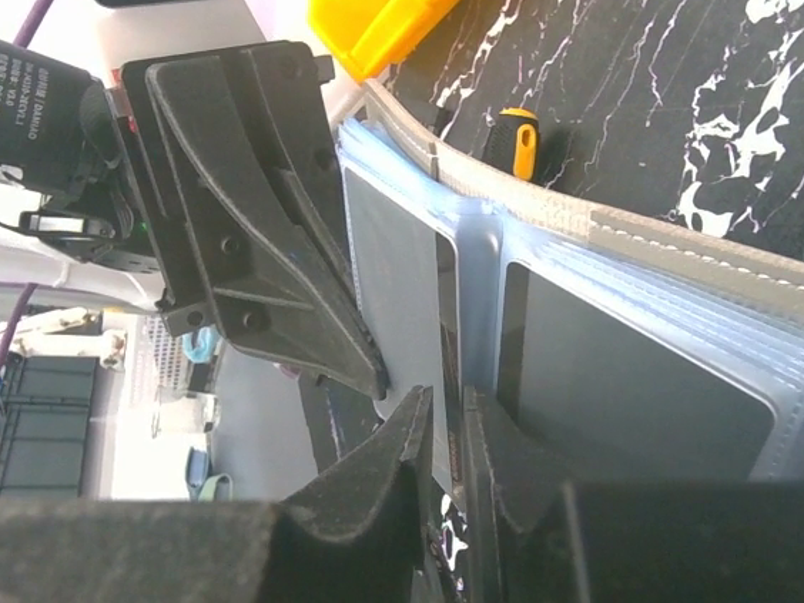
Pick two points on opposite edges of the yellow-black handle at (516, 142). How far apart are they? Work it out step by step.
True size ≈ 2.6 cm
Edge pixels: (488, 134), (536, 148)
Size in the image = √((536 − 488)² + (148 − 134)²) = 50 px
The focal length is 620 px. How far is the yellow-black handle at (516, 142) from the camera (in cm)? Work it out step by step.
Distance from the camera = focal length × true size ÷ size in the image = 620 × 2.6 ÷ 50 = 32.2 cm
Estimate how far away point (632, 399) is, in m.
0.110
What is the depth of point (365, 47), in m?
0.465
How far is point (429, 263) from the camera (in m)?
0.139
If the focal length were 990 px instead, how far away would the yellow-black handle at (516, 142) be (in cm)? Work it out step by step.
Distance from the camera = focal length × true size ÷ size in the image = 990 × 2.6 ÷ 50 = 51.5 cm
